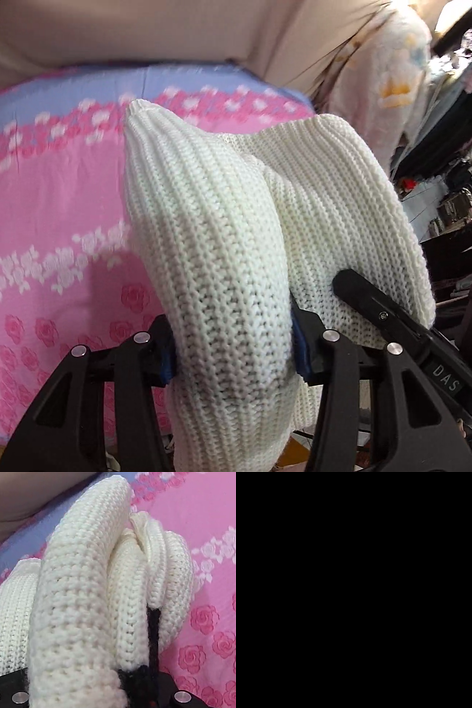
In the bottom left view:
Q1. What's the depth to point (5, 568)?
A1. About 63.4 cm.

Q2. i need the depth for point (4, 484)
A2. The camera is 53.4 cm from point (4, 484).

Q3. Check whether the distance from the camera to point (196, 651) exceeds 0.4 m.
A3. No

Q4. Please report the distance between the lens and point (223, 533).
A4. Estimated at 31.4 cm.

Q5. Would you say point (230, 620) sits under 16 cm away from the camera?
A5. No

